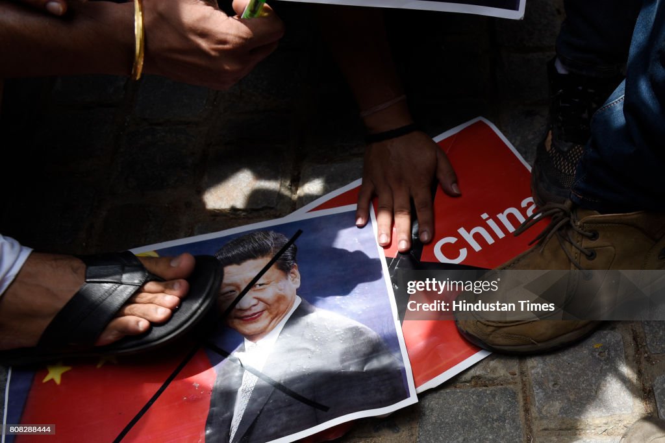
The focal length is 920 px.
What's the depth to the stone paving slab located at x=583, y=380?
[A] 43.3 inches
[B] 83.2 inches
-> A
How long is the black wristband from one end to the other?
[A] 2.9 inches
[B] 0.4 inches
[C] 1.4 inches
[D] 0.7 inches
-> A
Please work out how wide the stone paving slab located at x=583, y=380 is.
[A] 8.4 inches
[B] 4.5 inches
[C] 15.5 inches
-> B
